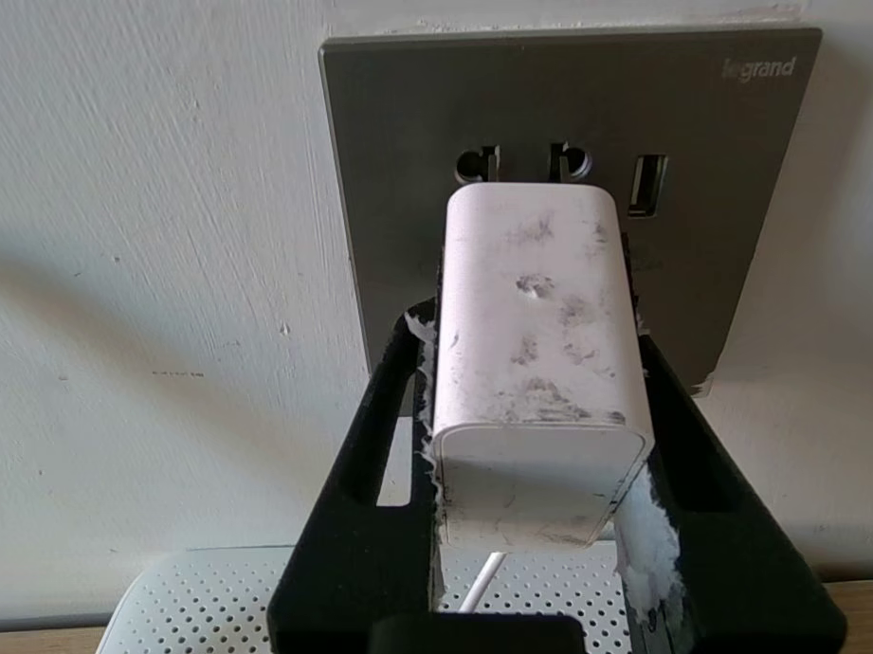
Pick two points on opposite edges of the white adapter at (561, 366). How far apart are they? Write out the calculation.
Actual size ≈ 2.9 cm
Opposite edges: (437, 366), (641, 366)
Size in pixels = 641 - 437 = 204 px
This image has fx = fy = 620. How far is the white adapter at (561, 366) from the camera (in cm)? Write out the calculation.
Depth = focal length · actual size / size in pixels = 620 · 2.9 / 204 = 8.8 cm
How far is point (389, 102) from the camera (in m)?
0.108
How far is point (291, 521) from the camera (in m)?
0.198
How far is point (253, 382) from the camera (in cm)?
16.1
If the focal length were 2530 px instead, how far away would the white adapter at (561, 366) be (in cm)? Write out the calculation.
Depth = focal length · actual size / size in pixels = 2530 · 2.9 / 204 = 36.0 cm
